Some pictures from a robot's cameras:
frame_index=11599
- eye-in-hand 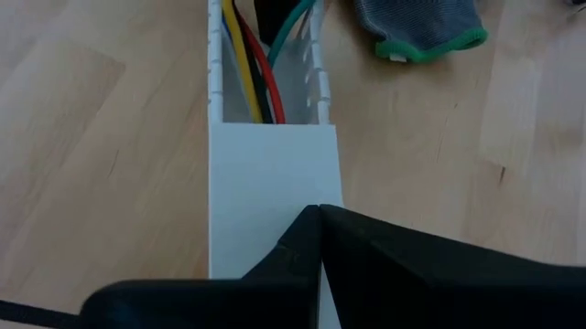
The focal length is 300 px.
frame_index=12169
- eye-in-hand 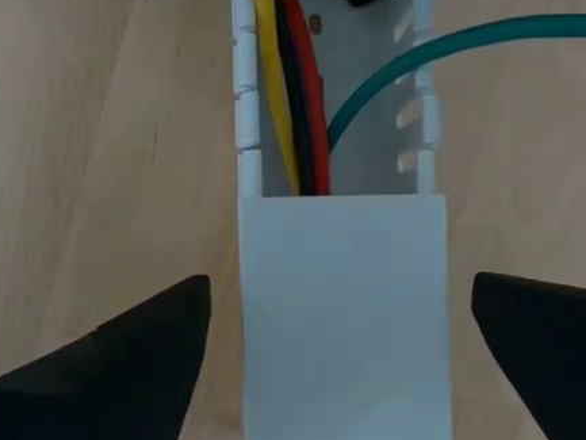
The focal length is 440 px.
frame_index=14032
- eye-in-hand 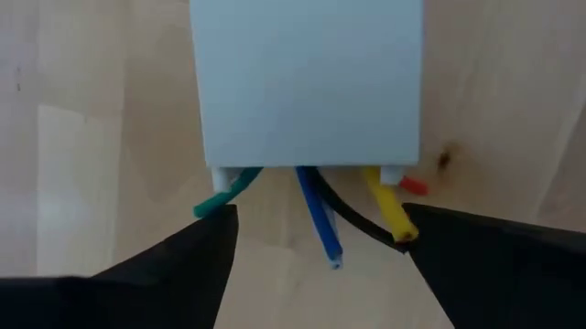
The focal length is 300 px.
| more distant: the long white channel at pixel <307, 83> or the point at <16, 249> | The point at <16, 249> |
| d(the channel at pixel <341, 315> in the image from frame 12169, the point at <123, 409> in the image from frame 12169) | 4 centimetres |
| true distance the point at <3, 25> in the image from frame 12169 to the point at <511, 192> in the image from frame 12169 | 17 centimetres |
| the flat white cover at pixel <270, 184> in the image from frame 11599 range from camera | 11 centimetres |
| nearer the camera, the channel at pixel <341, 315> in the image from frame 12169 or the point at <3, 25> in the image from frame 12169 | The channel at pixel <341, 315> in the image from frame 12169 |
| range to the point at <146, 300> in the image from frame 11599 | 3 centimetres |
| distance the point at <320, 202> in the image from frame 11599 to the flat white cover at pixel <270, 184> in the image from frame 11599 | 2 centimetres |
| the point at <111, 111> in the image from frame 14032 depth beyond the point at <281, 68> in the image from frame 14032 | 6 centimetres |
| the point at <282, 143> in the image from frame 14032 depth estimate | 7 centimetres |
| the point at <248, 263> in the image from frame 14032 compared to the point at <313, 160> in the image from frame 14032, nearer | The point at <313, 160> in the image from frame 14032 |
